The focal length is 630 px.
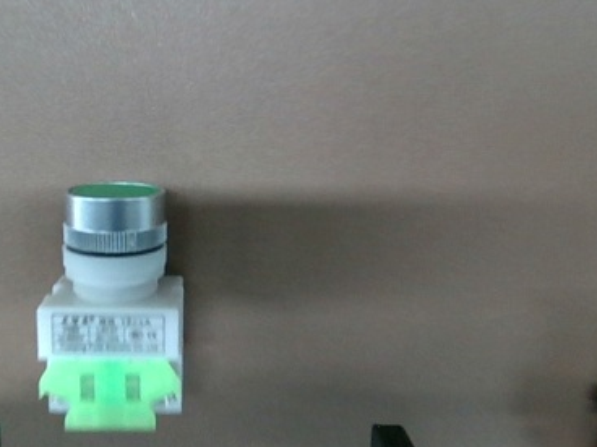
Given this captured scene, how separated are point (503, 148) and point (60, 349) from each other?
5.43 inches

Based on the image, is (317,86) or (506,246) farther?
(506,246)

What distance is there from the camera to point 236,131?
179 mm

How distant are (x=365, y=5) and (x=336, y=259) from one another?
0.07 metres

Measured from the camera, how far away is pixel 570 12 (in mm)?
186

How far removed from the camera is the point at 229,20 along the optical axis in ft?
0.56

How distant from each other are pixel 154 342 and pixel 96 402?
0.02 m

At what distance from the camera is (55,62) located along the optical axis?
0.17m

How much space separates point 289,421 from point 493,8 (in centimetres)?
13.9

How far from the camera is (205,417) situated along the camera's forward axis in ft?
0.65

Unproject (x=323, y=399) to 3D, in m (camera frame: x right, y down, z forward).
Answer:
(0.007, 0.056, 0.204)

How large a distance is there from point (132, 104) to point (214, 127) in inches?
0.95

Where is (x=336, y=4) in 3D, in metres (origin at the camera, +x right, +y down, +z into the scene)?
(0.010, -0.061, 0.175)

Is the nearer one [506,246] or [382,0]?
[382,0]

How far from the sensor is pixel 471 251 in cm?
19.9

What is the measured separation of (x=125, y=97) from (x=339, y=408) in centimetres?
11.8

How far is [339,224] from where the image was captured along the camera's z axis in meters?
0.19

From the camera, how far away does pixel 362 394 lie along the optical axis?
205mm

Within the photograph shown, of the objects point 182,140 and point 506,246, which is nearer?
point 182,140

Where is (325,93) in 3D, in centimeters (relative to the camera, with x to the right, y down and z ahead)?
(0.7, -3.7, 18.0)

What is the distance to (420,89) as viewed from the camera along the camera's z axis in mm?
185
